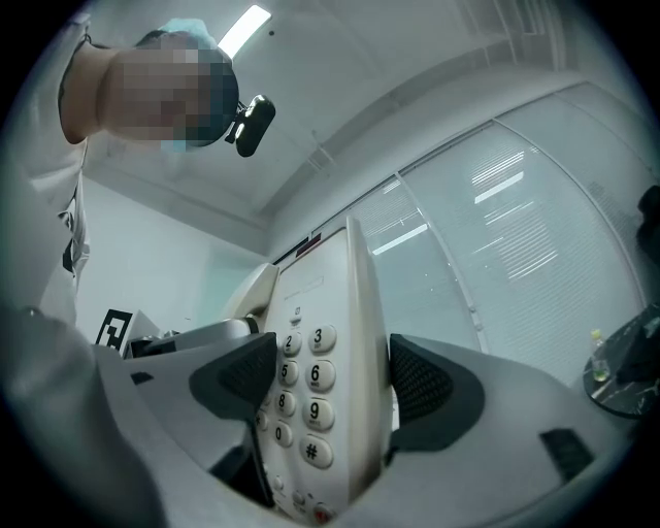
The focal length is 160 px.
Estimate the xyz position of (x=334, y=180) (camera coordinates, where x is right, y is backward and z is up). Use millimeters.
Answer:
(47, -1844, 992)

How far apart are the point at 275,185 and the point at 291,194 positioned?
349 mm

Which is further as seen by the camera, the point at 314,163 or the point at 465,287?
the point at 314,163

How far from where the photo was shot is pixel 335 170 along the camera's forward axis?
75.48 inches

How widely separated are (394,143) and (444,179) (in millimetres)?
795

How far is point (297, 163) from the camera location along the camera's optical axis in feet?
6.60

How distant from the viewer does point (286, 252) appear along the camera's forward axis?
2.06 metres

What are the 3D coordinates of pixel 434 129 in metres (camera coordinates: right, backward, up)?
(0.979, -1.049, 1.230)

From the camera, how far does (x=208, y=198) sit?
2.04m

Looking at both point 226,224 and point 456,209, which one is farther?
point 226,224

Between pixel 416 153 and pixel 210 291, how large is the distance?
2605 mm

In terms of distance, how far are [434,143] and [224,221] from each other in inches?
114.52

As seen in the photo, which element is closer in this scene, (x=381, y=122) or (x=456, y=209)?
(x=456, y=209)

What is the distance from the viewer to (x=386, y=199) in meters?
1.23

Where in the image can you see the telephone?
(319, 383)

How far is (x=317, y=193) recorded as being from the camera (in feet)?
6.62

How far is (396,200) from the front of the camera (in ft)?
3.77

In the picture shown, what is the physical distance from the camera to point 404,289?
905 millimetres
